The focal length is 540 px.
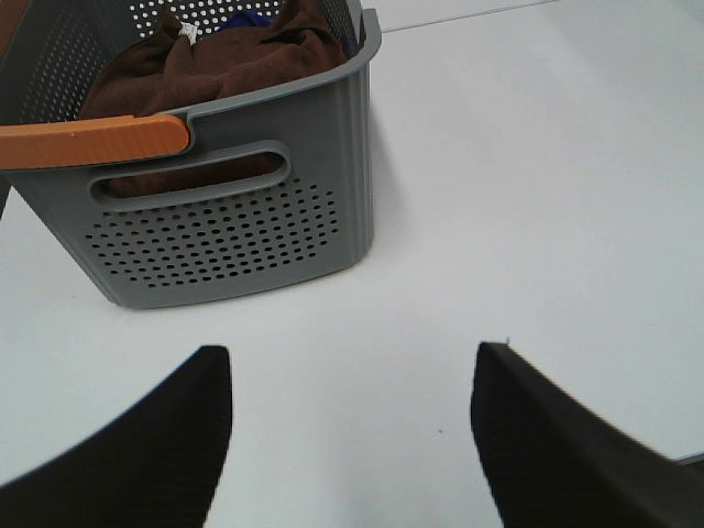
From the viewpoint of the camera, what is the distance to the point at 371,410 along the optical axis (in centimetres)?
38.0

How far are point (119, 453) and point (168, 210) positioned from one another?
0.975 feet

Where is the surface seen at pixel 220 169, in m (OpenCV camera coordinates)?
(-0.083, -0.045, 0.350)

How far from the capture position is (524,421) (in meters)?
0.092

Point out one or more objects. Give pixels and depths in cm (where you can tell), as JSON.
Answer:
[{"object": "orange handle", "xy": [94, 141], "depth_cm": 29.6}, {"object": "dark blue cloth", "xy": [248, 20], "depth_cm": 61.6}, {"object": "small white tag", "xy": [188, 31]}, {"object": "grey perforated basket", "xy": [237, 238], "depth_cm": 38.9}, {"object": "dark brown towel", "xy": [208, 62], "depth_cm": 49.2}]

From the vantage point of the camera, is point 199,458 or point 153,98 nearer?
point 199,458

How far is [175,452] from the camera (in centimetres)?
8.5

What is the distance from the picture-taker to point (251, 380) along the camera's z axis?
0.402m

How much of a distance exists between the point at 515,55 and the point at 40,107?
50.6cm

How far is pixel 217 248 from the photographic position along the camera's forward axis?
39.3 centimetres

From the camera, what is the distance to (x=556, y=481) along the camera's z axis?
0.262 ft

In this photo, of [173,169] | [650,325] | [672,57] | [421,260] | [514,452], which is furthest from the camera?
[672,57]

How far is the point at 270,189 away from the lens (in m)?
0.360

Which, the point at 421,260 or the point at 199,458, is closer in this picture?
the point at 199,458

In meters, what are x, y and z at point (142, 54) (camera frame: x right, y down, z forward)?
(-0.181, -0.162, 0.477)

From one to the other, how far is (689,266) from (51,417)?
49.8 centimetres

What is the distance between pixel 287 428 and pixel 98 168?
20.9 cm

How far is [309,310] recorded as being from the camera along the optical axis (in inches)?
17.24
